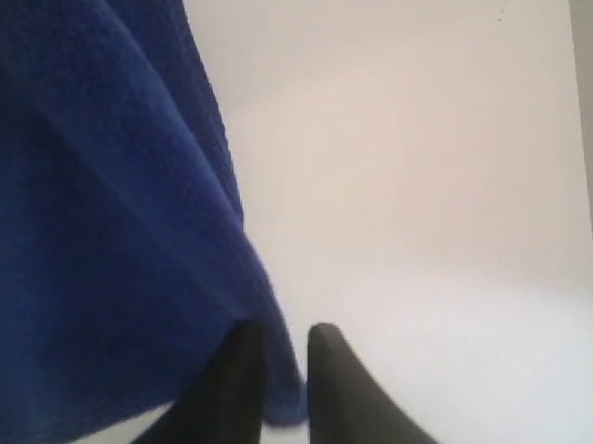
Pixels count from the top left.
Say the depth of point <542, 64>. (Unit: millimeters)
Measured from the camera, point <542, 64> is 390 millimetres away.
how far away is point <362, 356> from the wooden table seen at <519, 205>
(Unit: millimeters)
This image doesn't seem to have a wooden table in it.
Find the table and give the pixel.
<412, 196>
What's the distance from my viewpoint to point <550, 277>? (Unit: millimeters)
The distance from the camera to point <550, 277> comes out to 423 millimetres.
